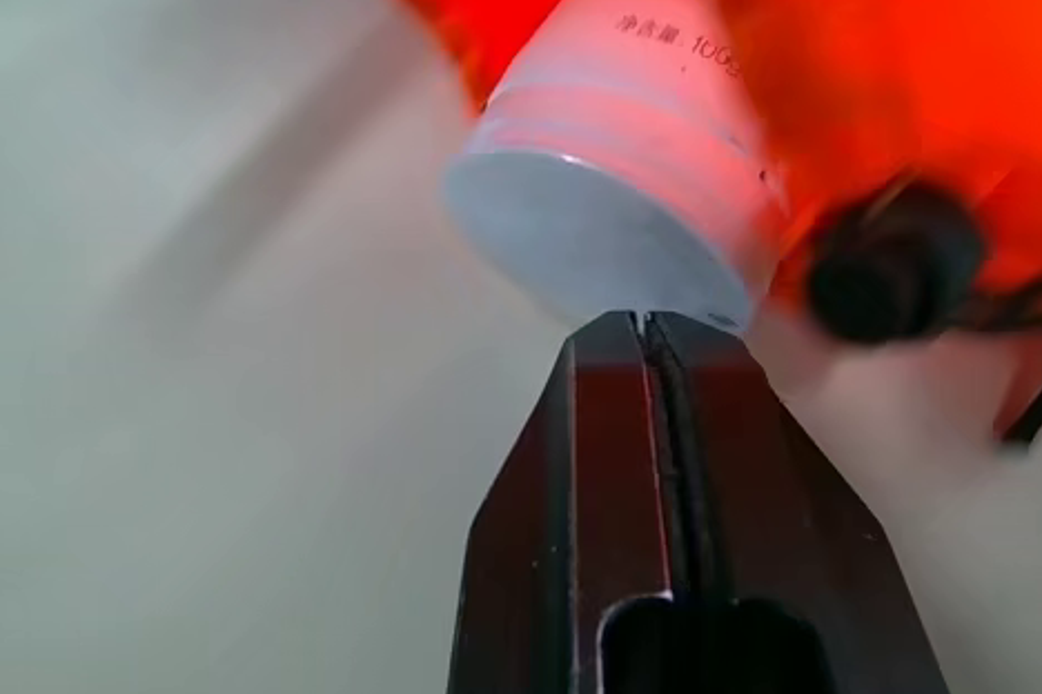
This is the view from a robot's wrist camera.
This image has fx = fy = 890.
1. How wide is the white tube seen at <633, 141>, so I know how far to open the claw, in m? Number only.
0.040
